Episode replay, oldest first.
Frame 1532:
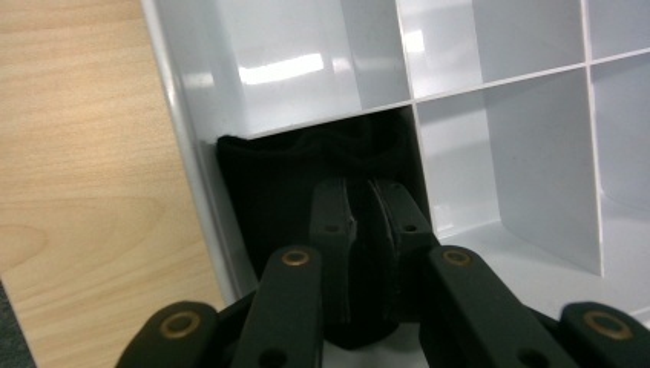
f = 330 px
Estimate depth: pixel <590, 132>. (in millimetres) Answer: 111
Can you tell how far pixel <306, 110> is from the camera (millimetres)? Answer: 148
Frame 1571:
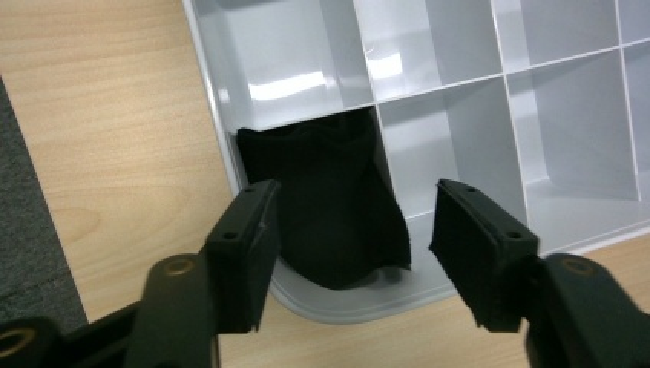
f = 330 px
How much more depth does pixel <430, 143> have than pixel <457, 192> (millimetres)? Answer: 113
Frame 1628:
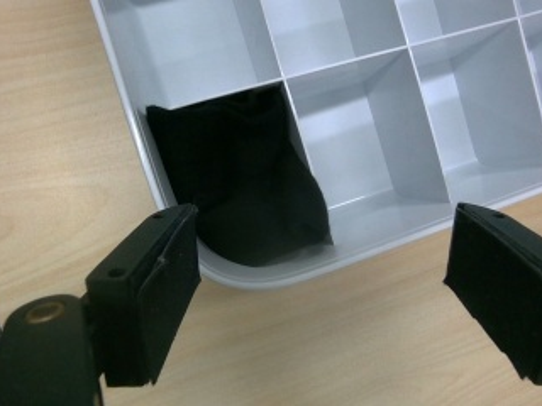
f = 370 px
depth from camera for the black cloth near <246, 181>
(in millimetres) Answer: 163
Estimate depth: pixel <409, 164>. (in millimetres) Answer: 197
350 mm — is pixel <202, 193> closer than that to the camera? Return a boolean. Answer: true
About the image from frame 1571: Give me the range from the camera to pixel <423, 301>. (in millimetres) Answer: 126
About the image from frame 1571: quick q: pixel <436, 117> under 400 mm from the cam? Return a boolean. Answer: true
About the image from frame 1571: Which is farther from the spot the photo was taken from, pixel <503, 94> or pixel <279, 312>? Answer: pixel <279, 312>
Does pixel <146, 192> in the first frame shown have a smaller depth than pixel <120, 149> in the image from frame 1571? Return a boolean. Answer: true
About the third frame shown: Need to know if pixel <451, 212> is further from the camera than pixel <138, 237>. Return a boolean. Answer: true
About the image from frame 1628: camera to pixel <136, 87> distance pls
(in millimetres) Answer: 151
